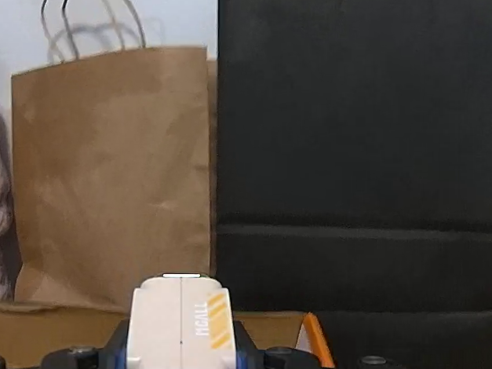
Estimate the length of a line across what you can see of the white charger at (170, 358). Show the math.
Physical span ≈ 2.9 cm
Edge pixels: (126, 358), (236, 358)
Span in pixels = 236 - 126 = 110 px
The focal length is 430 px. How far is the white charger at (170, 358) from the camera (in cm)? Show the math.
Distance = focal length × physical span / span in pixels = 430 × 2.9 / 110 = 11.3 cm
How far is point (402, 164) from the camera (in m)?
0.268
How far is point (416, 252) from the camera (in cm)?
27.6
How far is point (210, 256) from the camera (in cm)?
35.1
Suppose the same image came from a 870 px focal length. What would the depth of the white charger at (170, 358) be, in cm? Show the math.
Distance = focal length × physical span / span in pixels = 870 × 2.9 / 110 = 22.9 cm
